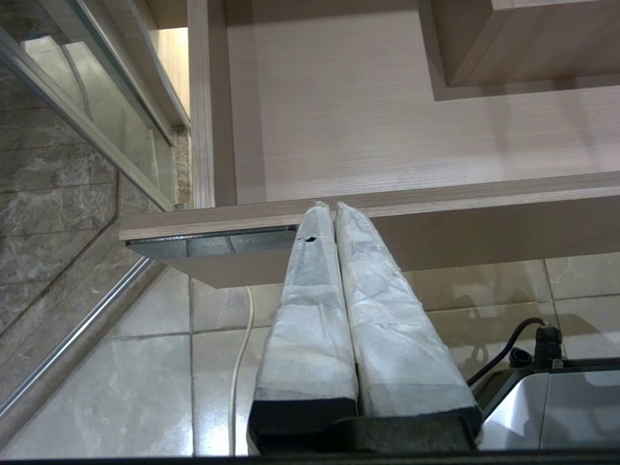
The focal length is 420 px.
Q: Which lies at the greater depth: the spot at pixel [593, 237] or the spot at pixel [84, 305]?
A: spot at pixel [84, 305]
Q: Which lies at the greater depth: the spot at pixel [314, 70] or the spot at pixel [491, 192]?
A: spot at pixel [314, 70]
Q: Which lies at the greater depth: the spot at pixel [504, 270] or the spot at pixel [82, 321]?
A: spot at pixel [504, 270]
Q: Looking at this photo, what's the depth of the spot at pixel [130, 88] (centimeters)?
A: 52.1
